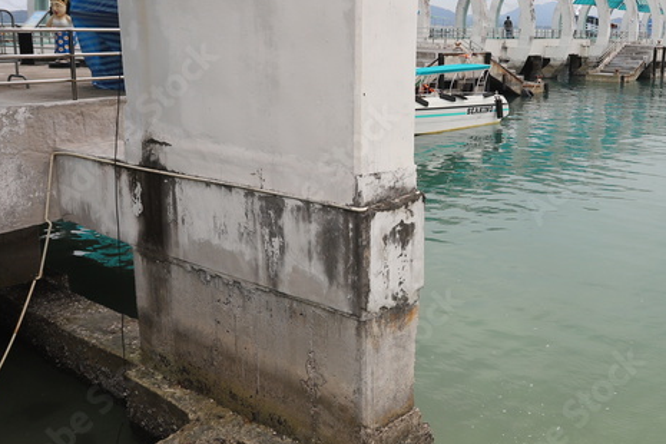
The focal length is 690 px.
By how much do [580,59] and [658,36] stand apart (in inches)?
410

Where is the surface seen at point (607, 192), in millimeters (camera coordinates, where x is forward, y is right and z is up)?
(15622, 6535, 695)

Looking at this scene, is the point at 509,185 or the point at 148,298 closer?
the point at 148,298

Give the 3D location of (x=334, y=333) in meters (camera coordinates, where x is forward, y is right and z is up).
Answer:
(4.80, 0.04, -0.74)

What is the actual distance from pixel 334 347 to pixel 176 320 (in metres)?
1.83

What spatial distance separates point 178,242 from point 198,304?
52 cm

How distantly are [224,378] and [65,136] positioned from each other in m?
2.76

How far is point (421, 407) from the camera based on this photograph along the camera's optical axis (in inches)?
281

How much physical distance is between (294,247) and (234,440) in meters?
1.64

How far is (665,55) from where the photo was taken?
46.5m

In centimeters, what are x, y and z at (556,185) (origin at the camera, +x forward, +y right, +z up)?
(1664, 560, 92)

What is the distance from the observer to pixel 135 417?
21.6 feet

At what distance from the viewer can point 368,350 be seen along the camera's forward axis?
4.64 m

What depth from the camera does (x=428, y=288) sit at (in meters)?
10.3

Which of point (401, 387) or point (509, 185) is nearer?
point (401, 387)

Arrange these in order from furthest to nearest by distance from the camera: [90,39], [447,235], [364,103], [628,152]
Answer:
1. [628,152]
2. [447,235]
3. [90,39]
4. [364,103]

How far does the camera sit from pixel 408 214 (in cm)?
465

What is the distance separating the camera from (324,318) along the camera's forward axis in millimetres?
4841

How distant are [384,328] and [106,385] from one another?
3795mm

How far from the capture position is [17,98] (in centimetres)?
868

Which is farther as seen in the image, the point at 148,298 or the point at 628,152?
the point at 628,152

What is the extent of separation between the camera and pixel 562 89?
39702 mm

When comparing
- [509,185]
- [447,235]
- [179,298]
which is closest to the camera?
[179,298]
